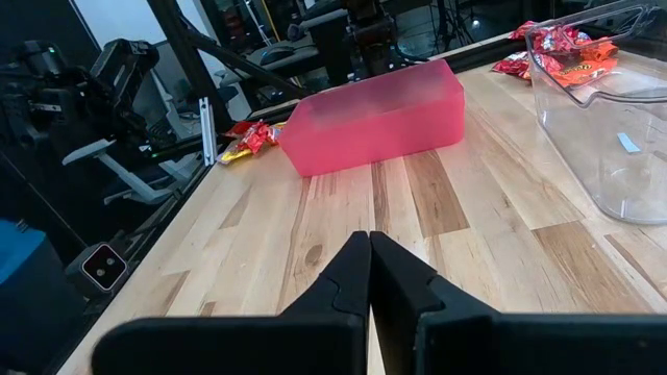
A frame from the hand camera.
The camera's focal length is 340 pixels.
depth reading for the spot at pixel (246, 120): 759 mm
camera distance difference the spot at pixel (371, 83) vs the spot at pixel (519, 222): 276 mm
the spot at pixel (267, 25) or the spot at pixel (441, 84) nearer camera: the spot at pixel (441, 84)
